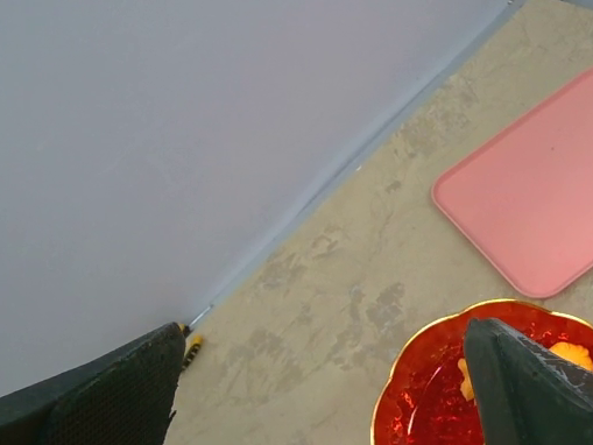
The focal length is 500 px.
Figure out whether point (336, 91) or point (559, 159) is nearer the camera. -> point (559, 159)
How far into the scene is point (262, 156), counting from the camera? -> 26.7 inches
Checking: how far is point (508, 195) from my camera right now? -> 23.8 inches
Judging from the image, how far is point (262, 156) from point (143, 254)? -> 7.7 inches
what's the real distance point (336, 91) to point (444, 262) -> 11.0 inches
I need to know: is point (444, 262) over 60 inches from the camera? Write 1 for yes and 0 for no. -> 0
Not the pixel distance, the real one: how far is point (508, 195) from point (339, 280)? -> 9.5 inches
